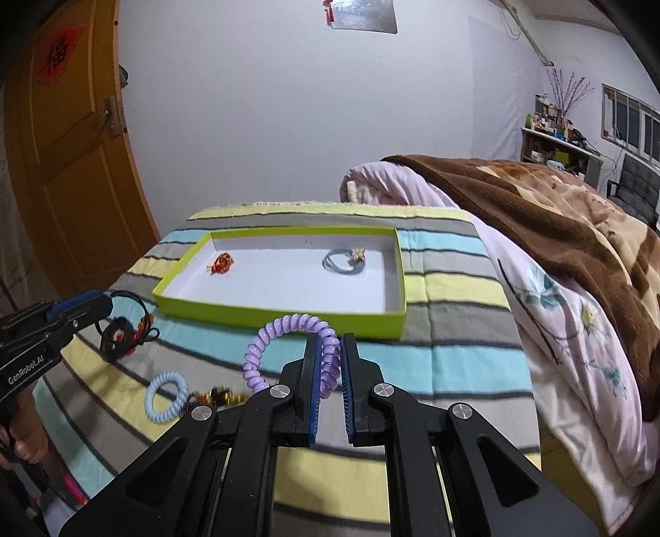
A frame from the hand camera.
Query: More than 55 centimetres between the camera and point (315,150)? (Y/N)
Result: Y
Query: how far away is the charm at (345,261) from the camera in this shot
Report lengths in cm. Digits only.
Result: 31.4
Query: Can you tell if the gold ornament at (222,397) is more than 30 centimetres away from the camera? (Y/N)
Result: N
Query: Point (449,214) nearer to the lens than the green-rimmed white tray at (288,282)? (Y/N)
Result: N
